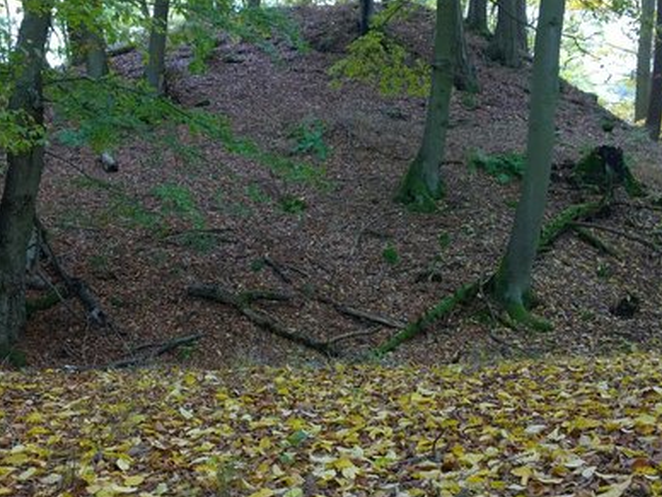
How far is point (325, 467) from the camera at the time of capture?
372cm

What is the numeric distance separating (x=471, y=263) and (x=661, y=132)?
11658mm

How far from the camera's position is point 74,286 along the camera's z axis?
931 centimetres

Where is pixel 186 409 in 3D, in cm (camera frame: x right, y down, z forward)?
(-102, 113, 510)

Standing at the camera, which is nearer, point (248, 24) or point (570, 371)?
point (570, 371)

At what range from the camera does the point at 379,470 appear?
3.64 meters

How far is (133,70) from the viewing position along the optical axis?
58.2ft

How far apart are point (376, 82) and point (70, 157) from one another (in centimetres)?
720

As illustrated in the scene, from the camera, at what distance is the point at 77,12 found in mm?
6521

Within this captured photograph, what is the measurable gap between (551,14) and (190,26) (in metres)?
4.01

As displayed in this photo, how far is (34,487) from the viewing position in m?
3.64

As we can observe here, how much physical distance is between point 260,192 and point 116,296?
283cm

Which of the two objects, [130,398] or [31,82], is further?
[31,82]

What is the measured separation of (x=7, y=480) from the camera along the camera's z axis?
147 inches

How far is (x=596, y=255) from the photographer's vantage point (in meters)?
10.5

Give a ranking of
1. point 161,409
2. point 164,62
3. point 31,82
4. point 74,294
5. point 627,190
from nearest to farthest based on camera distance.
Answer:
1. point 161,409
2. point 31,82
3. point 74,294
4. point 627,190
5. point 164,62

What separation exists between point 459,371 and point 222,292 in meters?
4.25

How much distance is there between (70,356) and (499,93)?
11760 mm

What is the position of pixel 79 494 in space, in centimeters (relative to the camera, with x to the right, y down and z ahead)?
(-123, 119, 350)

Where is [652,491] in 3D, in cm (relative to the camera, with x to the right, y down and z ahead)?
(124, 93, 290)

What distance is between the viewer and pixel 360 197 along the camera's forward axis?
39.7ft

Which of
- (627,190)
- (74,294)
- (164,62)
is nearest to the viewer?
(74,294)
